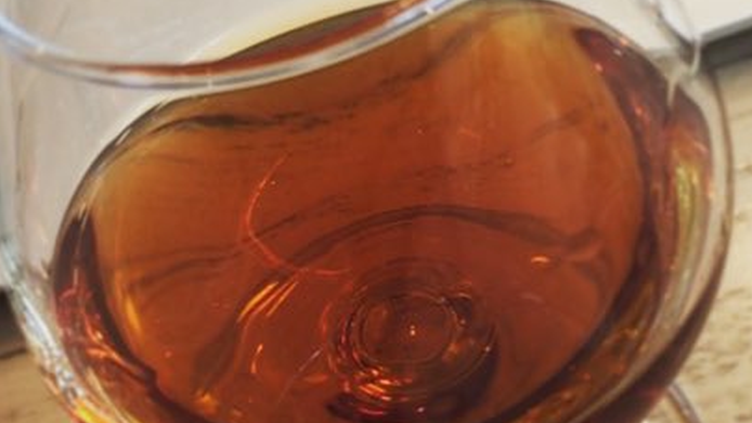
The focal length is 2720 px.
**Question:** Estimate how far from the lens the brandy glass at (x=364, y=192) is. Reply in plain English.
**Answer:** From where the picture was taken, the brandy glass at (x=364, y=192) is about 34.2 centimetres away.

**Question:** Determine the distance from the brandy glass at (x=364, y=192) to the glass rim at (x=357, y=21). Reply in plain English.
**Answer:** Straight-line distance, the brandy glass at (x=364, y=192) to the glass rim at (x=357, y=21): 5.8 centimetres.

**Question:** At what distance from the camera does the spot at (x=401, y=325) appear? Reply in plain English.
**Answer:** The camera is separated from the spot at (x=401, y=325) by 34.4 centimetres.

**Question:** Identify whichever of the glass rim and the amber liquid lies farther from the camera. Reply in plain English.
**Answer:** Of the glass rim and the amber liquid, the camera is farther from the amber liquid.

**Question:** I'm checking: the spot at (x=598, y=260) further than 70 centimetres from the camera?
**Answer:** no

